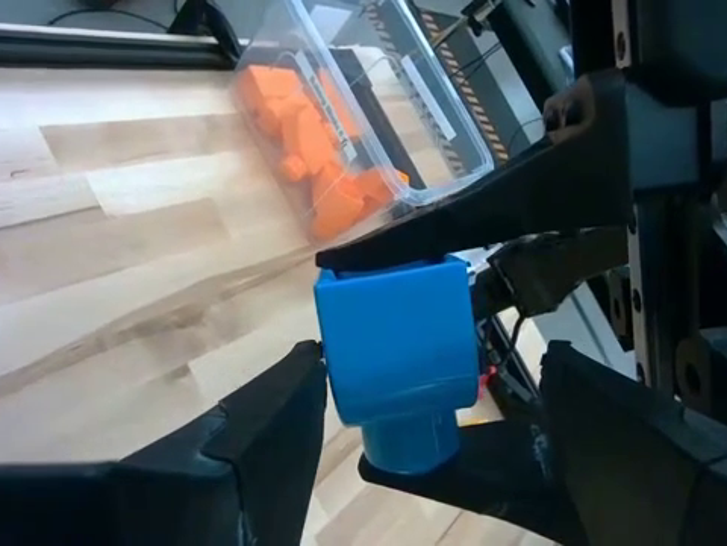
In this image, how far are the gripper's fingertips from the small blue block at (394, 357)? 0.9 cm from the fingertips.
